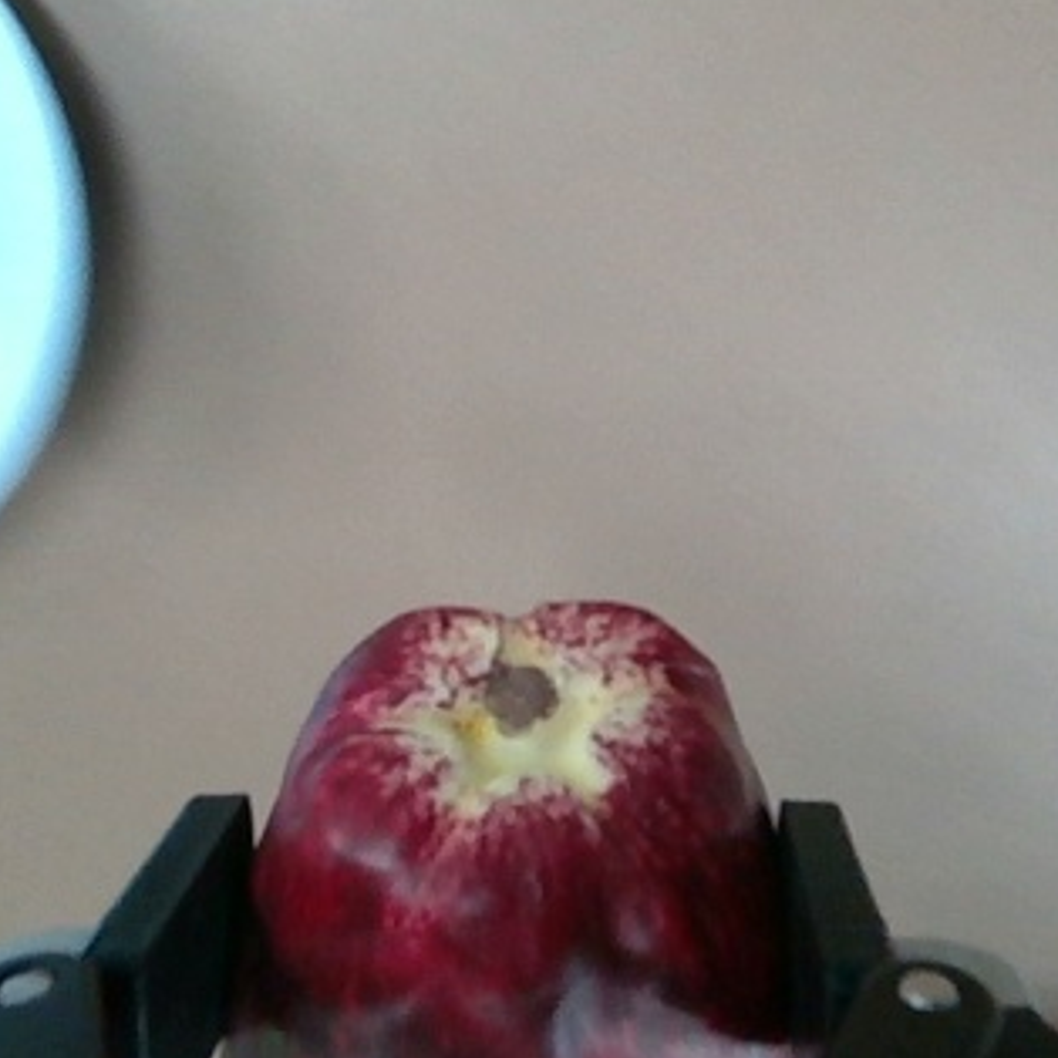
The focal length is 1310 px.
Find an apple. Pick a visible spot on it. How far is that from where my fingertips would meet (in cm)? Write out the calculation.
Where the fingertips would meet: pixel (511, 905), depth ≈ 16.4 cm
Apple: pixel (510, 988), depth ≈ 12.6 cm
Forward = object depth − fingertip depth = 12.6 − 16.4 = -3.8 cm
Right of the fingertips ≈ 0.2 cm
Down from the fingertips ≈ -0.6 cm
Total distance = √(forward² + right² + down²) = √((-3.8)² + 0.2² + (-0.6)²) = 3.9 cm
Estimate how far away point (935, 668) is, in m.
0.374
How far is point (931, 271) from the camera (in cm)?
35.3
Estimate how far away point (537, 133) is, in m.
0.342
